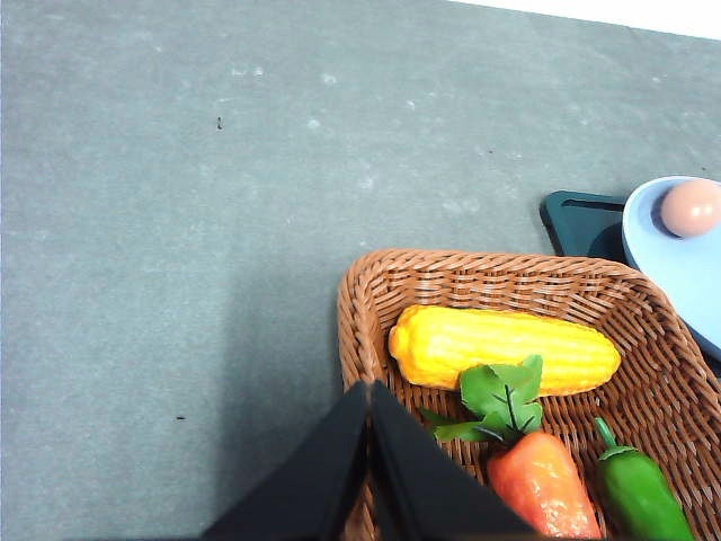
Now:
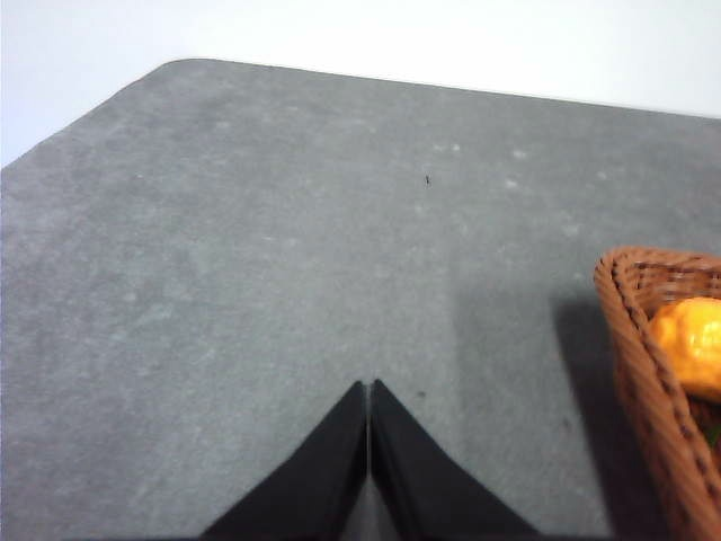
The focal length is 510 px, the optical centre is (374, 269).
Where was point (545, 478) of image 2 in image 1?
hidden
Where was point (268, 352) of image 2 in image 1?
[8, 394]
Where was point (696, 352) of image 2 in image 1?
[422, 363]
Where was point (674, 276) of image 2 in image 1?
[423, 276]
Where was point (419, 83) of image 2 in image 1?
out of view
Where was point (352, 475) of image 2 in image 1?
on the gripper
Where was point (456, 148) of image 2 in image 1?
[259, 72]
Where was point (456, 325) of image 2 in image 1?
[228, 324]
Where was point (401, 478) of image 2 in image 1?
on the gripper
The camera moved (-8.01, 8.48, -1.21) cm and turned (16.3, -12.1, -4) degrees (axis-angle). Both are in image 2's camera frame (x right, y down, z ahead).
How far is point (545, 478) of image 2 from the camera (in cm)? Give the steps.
Same point in image 1: hidden, so can't triangulate
Depth ≈ 24.0 cm
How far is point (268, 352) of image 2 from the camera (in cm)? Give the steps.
Same point in image 1: (8, 394)
Lens distortion: small
Corrected for the turn = (8, 394) rotated by (-16.3, 12.1, 4) degrees = (112, 514)
Disparity in y = 514 − 352 = 162 px
Pixels from centre = 514 − 269 = 245 px
Depth = (focal length × move down − pixels from centre × move ahead) ÷ disparity = (510 × 8.48 − 245 × (-1.21)) ÷ 162 = (4324.8 − (-296.45)) ÷ 162 = 4621.25 ÷ 162 = 28.5 cm
